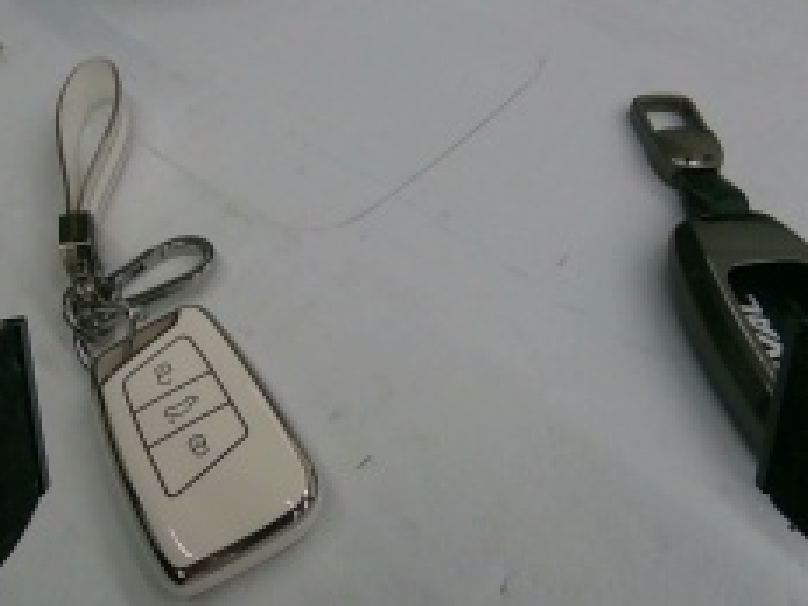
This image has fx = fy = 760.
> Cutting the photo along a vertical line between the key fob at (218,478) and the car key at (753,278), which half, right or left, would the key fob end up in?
left
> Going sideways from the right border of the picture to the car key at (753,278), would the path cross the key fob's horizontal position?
no
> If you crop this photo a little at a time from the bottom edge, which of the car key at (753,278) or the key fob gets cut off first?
the key fob
